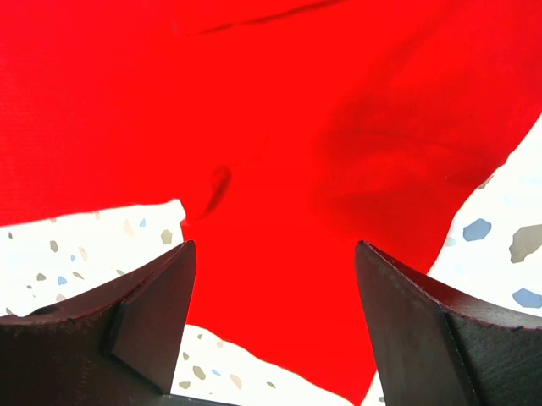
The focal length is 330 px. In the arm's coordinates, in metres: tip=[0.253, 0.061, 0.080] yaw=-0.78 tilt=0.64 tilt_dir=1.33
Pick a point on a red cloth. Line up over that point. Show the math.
Red cloth: at (307, 131)
Where the gripper would land: (315, 201)
Gap right in the image ~ -0.006 m
Gap up in the image ~ 0.043 m
Image right, in the arm's axes = (cos(yaw), sin(yaw)) = (cos(-0.78), sin(-0.78)) = (0.711, -0.703)
Image up, in the arm's axes = (-sin(yaw), cos(yaw)) = (0.703, 0.711)
Move = gap right * image right + gap up * image up = -0.006 * (0.711, -0.703) + 0.043 * (0.703, 0.711) = (0.026, 0.035) m
Target = tip + move = (0.253, 0.061) + (0.026, 0.035) = (0.279, 0.096) m
Length of the move = sqrt(0.026**2 + 0.035**2) = 0.044 m
Lined up to begin with (within 0.02 m)? 0.044 >= 0.02, so no
